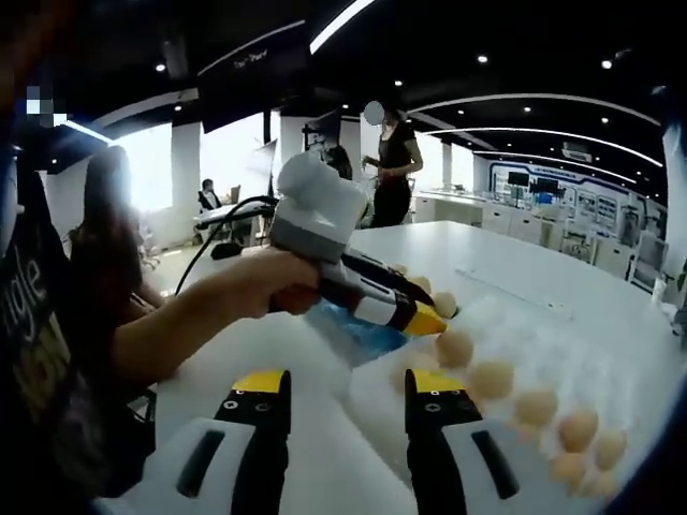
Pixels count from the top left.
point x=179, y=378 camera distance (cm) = 18.2
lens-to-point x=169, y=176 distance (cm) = 314.9
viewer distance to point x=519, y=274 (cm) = 44.1
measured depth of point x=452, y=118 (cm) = 412.9
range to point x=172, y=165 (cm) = 312.5
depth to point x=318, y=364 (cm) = 23.0
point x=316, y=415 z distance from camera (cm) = 16.6
